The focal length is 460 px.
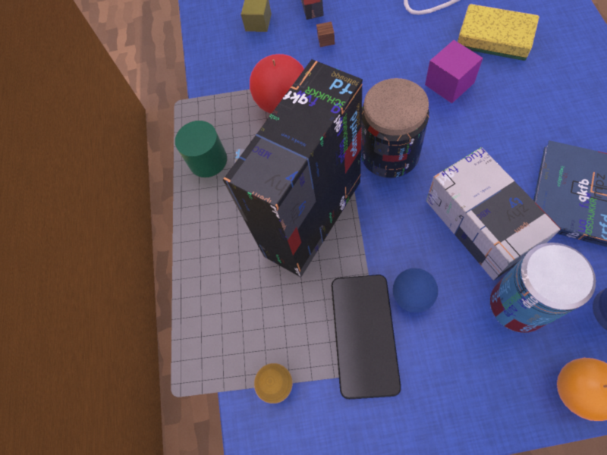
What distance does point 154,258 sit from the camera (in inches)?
53.59

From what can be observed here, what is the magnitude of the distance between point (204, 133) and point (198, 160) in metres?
0.037

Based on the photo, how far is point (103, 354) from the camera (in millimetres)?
957

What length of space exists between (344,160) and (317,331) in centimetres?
20.5

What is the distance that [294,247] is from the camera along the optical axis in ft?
1.636

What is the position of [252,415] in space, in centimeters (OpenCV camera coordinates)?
(-5.8, 21.4, 52.5)

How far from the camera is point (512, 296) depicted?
470 mm

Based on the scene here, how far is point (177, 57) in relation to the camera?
1.672m

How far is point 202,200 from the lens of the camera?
0.641 meters

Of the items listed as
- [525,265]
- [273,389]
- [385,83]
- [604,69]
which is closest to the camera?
[525,265]

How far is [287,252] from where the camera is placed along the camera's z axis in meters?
0.508

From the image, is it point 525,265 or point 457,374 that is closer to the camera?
point 525,265

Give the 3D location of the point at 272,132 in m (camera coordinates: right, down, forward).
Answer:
(-0.028, -0.088, 0.426)

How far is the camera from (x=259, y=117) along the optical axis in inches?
27.11

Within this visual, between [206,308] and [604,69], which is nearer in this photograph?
[206,308]

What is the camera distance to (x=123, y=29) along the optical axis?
1757 mm

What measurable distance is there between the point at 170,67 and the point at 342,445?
4.929 feet

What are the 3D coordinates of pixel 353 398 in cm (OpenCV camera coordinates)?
(5.6, 19.0, 51.2)

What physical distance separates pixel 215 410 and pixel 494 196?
0.928 metres

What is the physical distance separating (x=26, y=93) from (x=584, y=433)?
102.7 cm

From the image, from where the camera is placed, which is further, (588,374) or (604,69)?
(604,69)

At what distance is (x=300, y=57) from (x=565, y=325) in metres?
0.529

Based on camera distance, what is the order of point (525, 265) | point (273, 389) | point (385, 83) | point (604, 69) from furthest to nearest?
point (604, 69) → point (385, 83) → point (273, 389) → point (525, 265)
